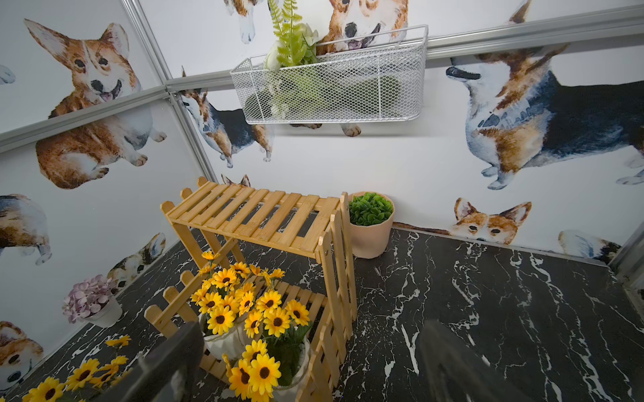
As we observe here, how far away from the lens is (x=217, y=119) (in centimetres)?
75.7

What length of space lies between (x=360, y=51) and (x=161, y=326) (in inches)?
24.25

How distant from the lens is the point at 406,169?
1.909ft

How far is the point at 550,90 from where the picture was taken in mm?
396

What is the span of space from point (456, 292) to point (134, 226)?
0.908 m

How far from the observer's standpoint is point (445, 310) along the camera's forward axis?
0.455m

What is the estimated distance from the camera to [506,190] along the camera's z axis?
50.8 centimetres

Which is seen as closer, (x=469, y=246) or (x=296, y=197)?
(x=296, y=197)

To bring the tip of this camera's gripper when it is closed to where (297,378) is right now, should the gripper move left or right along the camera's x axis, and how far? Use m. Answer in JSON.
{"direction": "left", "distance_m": 0.022}

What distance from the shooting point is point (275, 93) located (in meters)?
0.477

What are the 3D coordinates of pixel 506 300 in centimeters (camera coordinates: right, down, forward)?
(38.8, 18.1, 44.8)

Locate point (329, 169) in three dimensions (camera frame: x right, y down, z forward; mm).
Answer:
(52, -97, 678)

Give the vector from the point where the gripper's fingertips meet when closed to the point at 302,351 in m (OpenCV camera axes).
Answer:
(-0.017, 0.163, 0.253)

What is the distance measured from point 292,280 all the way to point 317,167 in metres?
0.318

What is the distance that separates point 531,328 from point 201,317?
609mm

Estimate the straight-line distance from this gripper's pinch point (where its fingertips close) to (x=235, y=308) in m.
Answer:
0.331

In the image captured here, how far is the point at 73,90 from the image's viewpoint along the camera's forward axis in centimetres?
56.7

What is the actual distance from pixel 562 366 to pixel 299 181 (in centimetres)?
67.3

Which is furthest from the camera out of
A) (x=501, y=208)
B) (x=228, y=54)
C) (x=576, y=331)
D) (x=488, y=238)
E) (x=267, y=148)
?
(x=267, y=148)

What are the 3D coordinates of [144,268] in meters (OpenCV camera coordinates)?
(-0.565, 0.203, 0.759)

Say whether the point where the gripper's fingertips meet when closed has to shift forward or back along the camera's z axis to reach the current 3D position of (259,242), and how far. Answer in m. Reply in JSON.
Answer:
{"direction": "forward", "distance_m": 0.201}

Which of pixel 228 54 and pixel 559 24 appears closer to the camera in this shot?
pixel 559 24

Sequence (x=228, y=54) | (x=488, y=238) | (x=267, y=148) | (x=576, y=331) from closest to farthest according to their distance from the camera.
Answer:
(x=576, y=331), (x=488, y=238), (x=228, y=54), (x=267, y=148)

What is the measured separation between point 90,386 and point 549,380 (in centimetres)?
68.1

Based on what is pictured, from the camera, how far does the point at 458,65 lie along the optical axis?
43.1cm

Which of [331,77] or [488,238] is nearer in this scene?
[331,77]

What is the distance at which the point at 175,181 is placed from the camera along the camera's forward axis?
0.809 metres
